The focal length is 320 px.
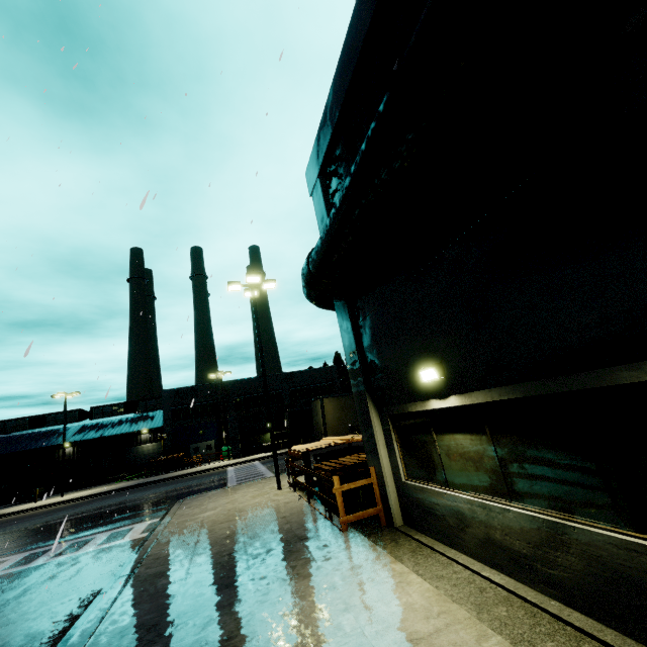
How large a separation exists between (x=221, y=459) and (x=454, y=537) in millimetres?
39327

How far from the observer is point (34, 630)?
636cm

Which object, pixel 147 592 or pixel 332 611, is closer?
pixel 332 611

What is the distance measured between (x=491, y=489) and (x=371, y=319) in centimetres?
436

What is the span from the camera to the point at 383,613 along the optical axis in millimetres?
4371

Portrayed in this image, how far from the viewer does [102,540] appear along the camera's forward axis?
12.4 metres

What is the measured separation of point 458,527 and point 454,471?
0.93 metres

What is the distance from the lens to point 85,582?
329 inches

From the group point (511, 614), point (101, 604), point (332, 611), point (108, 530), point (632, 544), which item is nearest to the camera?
point (632, 544)

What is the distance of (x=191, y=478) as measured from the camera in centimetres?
2778

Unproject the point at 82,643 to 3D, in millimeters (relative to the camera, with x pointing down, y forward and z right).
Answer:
(4957, 5012, -3735)

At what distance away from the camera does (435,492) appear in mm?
6305

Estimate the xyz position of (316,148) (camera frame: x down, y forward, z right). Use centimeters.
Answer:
(-546, 1007, -20)

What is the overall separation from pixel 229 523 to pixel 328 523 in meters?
3.79

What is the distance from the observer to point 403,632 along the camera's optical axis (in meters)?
3.93

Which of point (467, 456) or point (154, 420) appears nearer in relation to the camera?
point (467, 456)

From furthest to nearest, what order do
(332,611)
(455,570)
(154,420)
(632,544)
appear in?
(154,420), (455,570), (332,611), (632,544)

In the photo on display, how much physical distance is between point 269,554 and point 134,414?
1978 inches

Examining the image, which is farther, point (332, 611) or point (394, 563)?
point (394, 563)

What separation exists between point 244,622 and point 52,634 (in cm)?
437

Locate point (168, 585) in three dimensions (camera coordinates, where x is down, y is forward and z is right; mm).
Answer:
(5312, 6551, -3142)

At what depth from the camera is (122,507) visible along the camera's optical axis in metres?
19.2

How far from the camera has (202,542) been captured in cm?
891
